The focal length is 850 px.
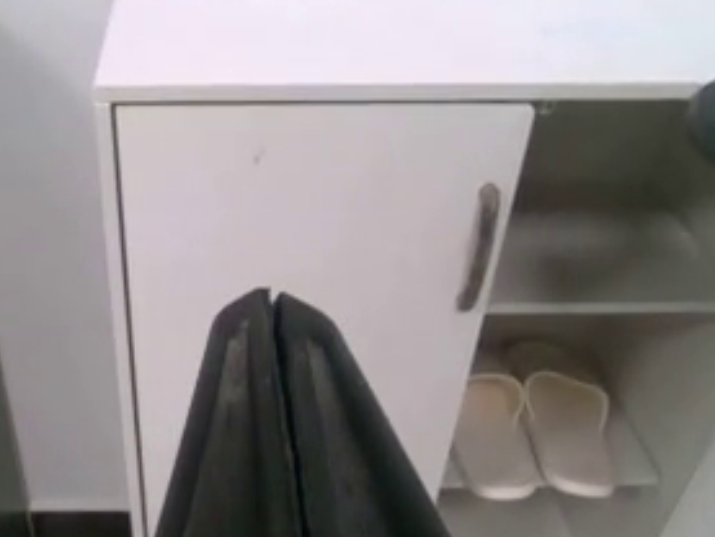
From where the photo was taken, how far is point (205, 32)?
51.9 centimetres

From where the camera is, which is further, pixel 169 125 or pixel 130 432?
pixel 130 432

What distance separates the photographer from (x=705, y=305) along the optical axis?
672 millimetres

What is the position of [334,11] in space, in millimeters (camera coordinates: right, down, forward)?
(-19, -159, 566)

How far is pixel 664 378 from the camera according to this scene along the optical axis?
0.765 metres

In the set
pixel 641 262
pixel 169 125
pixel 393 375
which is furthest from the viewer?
pixel 641 262

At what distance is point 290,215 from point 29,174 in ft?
1.117

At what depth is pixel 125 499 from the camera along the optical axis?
0.966 m

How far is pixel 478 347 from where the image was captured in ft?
2.853

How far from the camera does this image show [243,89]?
0.453 metres

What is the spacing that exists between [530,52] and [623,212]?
295 mm

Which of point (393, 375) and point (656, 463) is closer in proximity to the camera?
point (393, 375)

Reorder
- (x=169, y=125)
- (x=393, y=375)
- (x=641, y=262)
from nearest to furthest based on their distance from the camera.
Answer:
1. (x=169, y=125)
2. (x=393, y=375)
3. (x=641, y=262)

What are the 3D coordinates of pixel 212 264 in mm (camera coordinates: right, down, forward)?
(-87, -2, 509)

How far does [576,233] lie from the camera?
74.1 cm

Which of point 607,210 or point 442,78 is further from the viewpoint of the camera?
point 607,210

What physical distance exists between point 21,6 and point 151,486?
38.1cm

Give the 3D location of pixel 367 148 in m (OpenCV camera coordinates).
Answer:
(0.002, -0.063, 0.482)

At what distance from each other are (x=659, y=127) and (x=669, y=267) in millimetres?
141

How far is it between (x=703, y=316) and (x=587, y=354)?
182 millimetres

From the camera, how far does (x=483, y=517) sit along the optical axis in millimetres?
944

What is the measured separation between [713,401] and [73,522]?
68.6 cm

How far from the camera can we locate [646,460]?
0.788m
